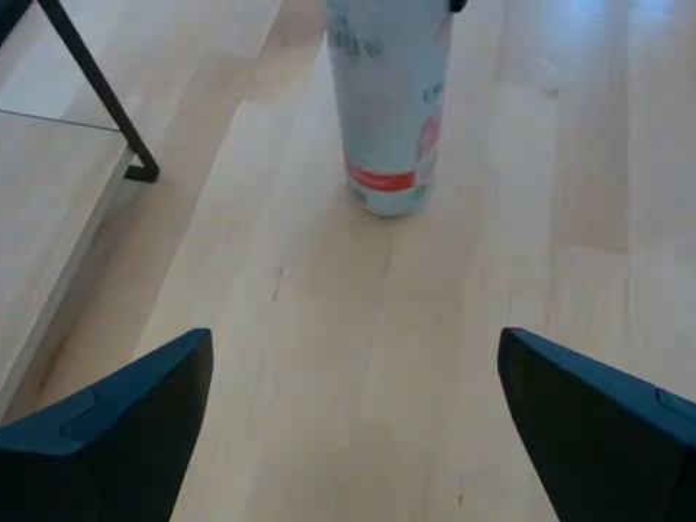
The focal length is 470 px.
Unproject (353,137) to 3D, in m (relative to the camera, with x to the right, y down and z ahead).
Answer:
(0.002, -0.068, 0.261)

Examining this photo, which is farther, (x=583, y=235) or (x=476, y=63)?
(x=476, y=63)

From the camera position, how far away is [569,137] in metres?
0.345

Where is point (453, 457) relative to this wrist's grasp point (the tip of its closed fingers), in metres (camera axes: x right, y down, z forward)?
(0.055, 0.085, 0.146)

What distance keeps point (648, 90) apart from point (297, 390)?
331 millimetres

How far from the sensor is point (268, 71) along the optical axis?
0.376 metres

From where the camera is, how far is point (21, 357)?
0.237 meters

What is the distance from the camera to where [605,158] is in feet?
1.104

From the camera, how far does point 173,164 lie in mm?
339

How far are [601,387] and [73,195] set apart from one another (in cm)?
29.5

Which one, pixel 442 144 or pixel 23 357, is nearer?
pixel 23 357

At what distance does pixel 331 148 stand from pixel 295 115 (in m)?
0.043

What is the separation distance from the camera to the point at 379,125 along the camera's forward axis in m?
0.244

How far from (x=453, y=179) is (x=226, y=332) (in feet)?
0.602

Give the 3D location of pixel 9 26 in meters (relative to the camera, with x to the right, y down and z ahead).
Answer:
(-0.312, -0.216, 0.404)

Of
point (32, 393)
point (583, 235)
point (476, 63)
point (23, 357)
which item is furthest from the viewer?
point (476, 63)

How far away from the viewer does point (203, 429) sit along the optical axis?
0.856 feet

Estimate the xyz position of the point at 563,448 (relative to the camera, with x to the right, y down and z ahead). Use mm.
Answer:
(37, 33, 85)

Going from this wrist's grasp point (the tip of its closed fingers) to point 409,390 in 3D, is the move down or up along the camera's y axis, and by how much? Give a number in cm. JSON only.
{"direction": "down", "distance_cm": 5.4}

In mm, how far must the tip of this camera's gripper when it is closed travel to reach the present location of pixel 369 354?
174

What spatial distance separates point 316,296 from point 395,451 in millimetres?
101

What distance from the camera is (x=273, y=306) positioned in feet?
0.958

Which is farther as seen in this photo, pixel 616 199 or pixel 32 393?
pixel 616 199

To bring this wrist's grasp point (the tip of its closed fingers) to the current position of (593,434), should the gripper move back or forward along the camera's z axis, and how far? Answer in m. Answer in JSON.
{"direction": "back", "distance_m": 0.033}

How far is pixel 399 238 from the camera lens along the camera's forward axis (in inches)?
12.27

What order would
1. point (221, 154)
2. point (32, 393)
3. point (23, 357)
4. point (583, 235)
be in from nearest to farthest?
point (23, 357) < point (32, 393) < point (583, 235) < point (221, 154)

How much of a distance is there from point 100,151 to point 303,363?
0.187 metres
